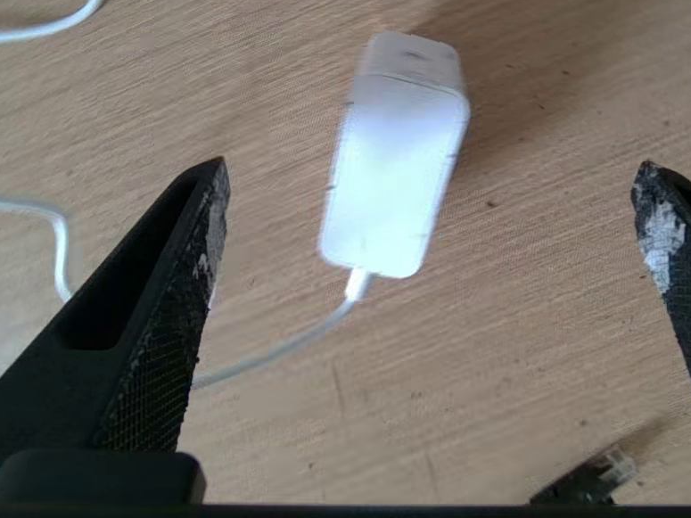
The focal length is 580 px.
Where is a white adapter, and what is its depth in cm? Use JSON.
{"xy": [407, 106], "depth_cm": 13.7}
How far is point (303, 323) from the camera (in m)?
0.216
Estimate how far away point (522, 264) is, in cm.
21.1
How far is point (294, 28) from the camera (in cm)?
18.5
